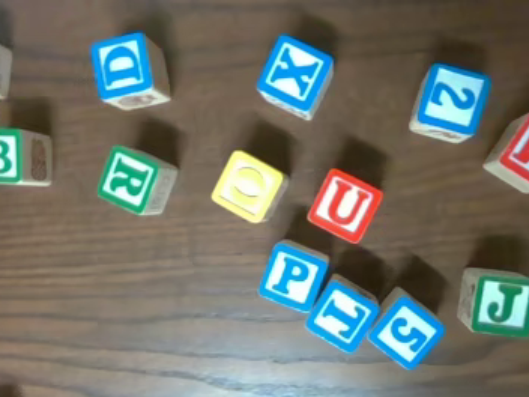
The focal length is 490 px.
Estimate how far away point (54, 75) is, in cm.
29.5
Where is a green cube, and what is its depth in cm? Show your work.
Location: (137, 179)
Edges: (126, 209), (148, 154)
Size in pixels = √((148 − 126)² + (209 − 154)²) = 59 px
Physical size ≈ 3.3 cm
Depth = focal length × physical size ÷ size in pixels = 490 × 3.3 ÷ 59 = 27.4 cm
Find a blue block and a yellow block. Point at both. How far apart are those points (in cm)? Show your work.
Blue block: at (341, 318), depth ≈ 26.0 cm
Yellow block: at (251, 185), depth ≈ 25.8 cm
Offset in the image plane ≈ 8.5 cm
Depth offset = 26.0 − 25.8 = 0.2 cm
Straight-line distance = √(offset in the image plane² + depth offset²) = √(8.5² + 0.2²) = 8.5 cm
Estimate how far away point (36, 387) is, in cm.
32.3
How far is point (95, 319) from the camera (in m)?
0.311
